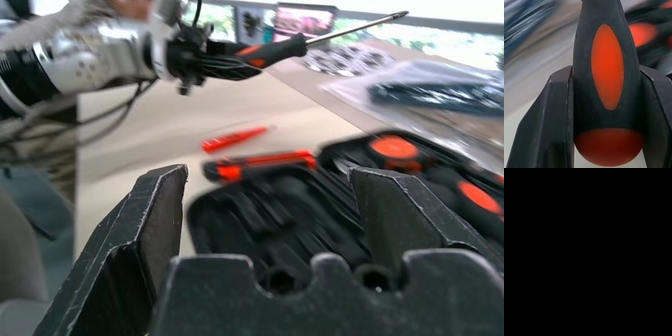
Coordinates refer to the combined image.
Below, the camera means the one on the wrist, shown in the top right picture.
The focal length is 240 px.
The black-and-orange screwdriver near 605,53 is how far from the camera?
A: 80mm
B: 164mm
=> A
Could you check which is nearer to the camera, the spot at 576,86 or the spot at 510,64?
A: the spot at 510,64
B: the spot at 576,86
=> B
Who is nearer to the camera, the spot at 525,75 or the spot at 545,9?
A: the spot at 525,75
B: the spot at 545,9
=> A
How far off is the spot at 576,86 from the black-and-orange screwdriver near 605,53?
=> 15mm
